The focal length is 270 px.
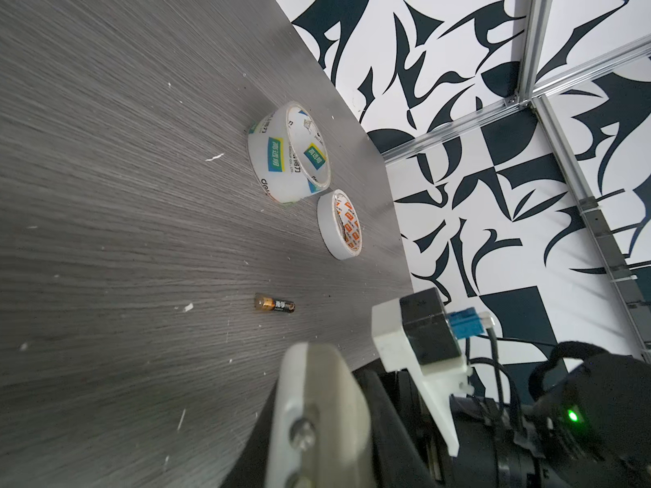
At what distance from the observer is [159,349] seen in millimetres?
155

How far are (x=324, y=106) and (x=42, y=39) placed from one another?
0.417 m

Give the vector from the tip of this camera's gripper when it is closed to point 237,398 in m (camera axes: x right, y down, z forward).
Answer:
(-0.059, 0.052, 0.096)

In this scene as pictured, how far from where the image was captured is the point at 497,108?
784 millimetres

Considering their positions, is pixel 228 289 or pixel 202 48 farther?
pixel 202 48

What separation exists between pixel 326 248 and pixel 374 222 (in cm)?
27.2

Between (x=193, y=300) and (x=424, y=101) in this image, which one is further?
(x=424, y=101)

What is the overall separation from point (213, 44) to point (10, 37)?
16.6cm

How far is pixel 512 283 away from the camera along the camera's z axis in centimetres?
72.7

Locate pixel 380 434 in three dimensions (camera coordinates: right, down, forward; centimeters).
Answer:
(1.4, 4.6, 7.3)

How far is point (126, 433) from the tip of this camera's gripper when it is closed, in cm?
10.8

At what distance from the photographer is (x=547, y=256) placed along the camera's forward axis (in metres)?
0.699

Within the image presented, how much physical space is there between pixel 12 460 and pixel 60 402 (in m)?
0.019

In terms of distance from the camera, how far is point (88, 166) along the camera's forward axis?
0.469ft

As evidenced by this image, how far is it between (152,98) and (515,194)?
86.2 cm

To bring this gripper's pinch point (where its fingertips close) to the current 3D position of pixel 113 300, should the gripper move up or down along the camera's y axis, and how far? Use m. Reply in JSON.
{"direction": "up", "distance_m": 0.020}

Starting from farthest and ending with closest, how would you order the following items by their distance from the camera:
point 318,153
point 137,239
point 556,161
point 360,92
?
point 556,161
point 360,92
point 318,153
point 137,239

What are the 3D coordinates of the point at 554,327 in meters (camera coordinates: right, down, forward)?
(0.558, 0.188, 0.672)

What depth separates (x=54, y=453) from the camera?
112 millimetres

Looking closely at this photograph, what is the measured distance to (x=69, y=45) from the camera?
0.148 m

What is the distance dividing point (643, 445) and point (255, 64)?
0.412 meters

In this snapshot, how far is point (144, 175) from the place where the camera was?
0.169m

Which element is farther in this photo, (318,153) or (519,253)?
(519,253)

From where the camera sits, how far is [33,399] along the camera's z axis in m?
0.110

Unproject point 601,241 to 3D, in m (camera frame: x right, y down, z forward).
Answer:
(0.639, -0.006, 0.633)

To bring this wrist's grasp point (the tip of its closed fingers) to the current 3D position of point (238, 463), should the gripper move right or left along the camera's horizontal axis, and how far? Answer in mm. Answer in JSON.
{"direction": "left", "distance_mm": 20}

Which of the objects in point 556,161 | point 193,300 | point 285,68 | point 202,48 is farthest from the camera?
point 556,161
